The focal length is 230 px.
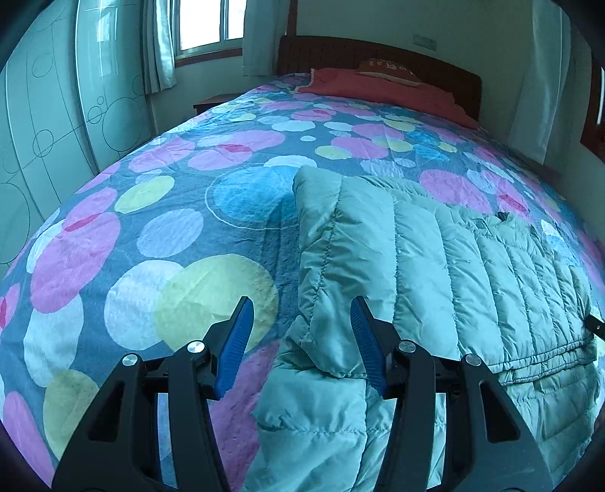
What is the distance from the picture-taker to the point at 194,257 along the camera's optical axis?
204 mm

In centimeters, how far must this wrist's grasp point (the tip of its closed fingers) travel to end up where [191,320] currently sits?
9.4

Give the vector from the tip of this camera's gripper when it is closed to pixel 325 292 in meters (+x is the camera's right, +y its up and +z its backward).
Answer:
(0.014, 0.007, -0.004)

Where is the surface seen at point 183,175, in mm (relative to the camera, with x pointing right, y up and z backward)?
(-186, 108, -320)

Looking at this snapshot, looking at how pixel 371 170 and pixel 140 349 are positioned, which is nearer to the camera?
pixel 140 349

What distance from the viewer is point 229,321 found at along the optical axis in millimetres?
93

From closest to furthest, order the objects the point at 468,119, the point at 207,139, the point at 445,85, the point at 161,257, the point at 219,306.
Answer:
the point at 219,306 → the point at 161,257 → the point at 207,139 → the point at 468,119 → the point at 445,85

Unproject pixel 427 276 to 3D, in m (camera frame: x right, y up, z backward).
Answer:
(0.087, -0.022, -0.146)

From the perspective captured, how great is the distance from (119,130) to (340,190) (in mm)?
2197

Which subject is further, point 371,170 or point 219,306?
point 371,170

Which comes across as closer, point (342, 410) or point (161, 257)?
point (342, 410)

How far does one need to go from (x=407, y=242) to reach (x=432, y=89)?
1399 mm

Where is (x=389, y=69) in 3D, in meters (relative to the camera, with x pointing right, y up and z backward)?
(0.463, 0.937, -0.923)

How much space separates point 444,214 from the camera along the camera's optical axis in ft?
0.766

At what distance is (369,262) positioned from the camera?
139mm

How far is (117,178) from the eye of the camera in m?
0.326

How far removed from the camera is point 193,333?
153 mm

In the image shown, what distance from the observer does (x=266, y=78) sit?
50.84 inches

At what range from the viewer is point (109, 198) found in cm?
27.6

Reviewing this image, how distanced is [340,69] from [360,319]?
1519 mm

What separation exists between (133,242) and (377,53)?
5.496 feet

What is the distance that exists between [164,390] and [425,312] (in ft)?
0.467

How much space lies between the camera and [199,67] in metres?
1.375

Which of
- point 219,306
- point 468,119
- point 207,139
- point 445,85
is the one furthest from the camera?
point 445,85

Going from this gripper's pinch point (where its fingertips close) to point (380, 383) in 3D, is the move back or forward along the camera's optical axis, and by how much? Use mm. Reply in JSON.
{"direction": "back", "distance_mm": 64}

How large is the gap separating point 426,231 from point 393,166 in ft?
0.811

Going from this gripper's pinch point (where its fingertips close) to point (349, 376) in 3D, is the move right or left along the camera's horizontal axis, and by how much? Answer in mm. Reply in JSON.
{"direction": "right", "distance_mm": 27}
